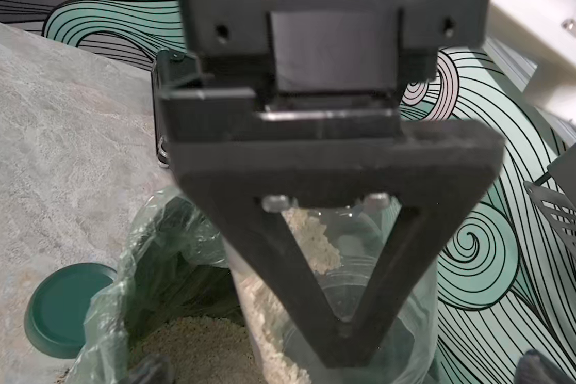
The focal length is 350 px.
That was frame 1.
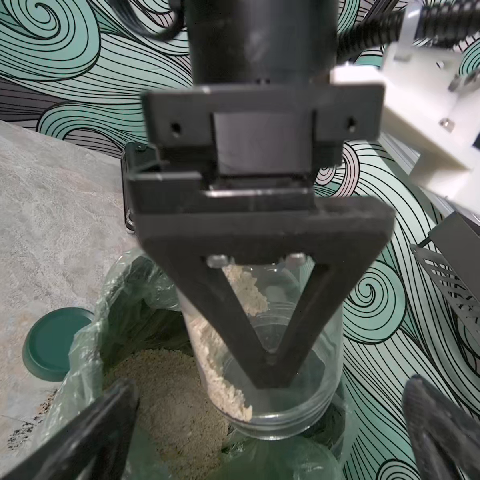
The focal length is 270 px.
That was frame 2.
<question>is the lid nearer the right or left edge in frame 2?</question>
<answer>Left</answer>
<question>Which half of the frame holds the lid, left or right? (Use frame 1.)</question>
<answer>Left</answer>
